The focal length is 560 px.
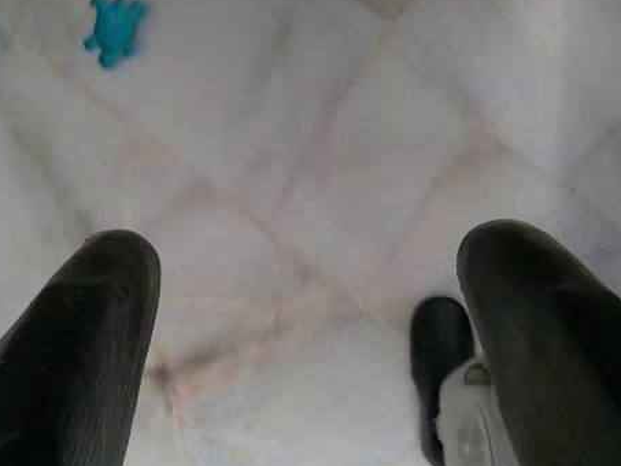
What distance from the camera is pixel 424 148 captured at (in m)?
0.666

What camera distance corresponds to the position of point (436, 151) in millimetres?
665

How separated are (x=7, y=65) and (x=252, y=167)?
1.165 ft

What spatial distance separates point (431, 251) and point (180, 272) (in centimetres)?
30.1

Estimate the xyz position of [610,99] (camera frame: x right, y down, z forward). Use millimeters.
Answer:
(346, -154, 660)

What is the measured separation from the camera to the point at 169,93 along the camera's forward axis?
684 millimetres

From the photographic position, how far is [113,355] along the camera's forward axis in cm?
7.0

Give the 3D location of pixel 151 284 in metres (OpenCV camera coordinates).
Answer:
(-0.028, 0.009, 0.095)

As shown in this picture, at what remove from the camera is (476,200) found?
658mm

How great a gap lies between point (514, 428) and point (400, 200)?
0.587 m

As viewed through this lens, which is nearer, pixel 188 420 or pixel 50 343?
pixel 50 343

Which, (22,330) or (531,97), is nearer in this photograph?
(22,330)

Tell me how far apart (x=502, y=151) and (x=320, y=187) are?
21.6cm

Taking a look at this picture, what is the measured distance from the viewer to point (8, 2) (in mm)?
704

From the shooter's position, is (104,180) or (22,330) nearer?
(22,330)

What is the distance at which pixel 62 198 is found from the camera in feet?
2.257

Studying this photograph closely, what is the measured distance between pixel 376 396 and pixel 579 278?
601mm

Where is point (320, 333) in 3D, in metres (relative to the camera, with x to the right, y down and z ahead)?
(0.011, 0.119, 0.660)

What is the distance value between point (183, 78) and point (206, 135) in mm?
78

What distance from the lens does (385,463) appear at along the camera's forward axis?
2.133ft

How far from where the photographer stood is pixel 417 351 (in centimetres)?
64.0
